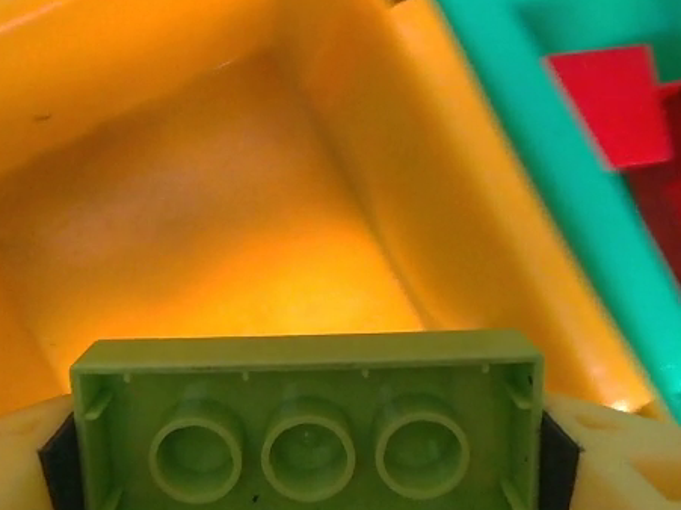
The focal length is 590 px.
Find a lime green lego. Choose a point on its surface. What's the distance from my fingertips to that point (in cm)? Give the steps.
Where the fingertips would meet: pixel (307, 422), depth: about 9.4 cm
Lime green lego: pixel (329, 448), depth: about 8.2 cm
Forward = object depth - fingertip depth = 8.2 - 9.4 = -1.2 cm
Right of the fingertips: about 0.3 cm
Down from the fingertips: about -0.1 cm
Total distance = sqrt(forward^2 + right^2 + down^2) = sqrt((-1.2)^2 + 0.3^2 + (-0.1)^2) = 1.2 cm
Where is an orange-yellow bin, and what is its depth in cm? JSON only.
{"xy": [192, 112], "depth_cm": 17.1}
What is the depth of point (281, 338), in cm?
8.2
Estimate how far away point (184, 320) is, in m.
0.166
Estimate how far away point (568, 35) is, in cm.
18.7
